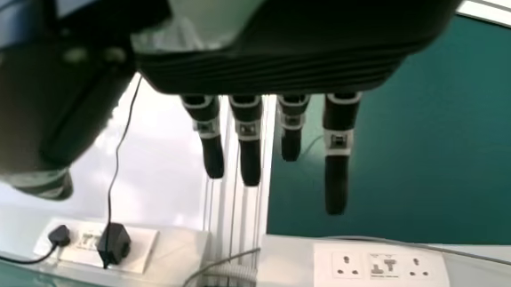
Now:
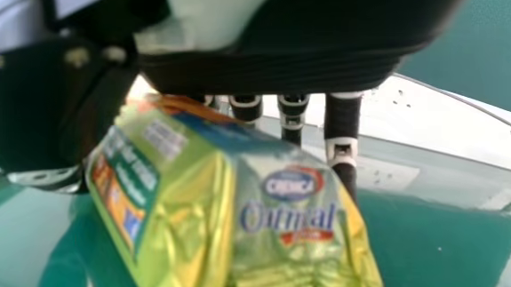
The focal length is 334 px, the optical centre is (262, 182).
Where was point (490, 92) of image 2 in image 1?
[499, 235]
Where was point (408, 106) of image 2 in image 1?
[424, 274]
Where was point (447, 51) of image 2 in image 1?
[453, 207]
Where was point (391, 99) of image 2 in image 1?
[408, 272]
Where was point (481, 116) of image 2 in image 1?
[494, 264]
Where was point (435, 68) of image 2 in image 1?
[444, 227]
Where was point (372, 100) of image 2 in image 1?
[390, 277]
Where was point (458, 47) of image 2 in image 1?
[462, 200]
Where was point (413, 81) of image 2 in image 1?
[426, 246]
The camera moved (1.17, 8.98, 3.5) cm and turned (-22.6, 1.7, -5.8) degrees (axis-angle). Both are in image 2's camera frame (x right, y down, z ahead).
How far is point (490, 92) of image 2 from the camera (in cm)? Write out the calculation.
Same point in image 1: (499, 235)
Lens distortion: too large to triangulate
Depth ≈ 51.9 cm
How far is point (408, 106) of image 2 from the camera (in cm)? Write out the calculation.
Same point in image 1: (424, 274)
Lens distortion: too large to triangulate
Depth ≈ 48.6 cm
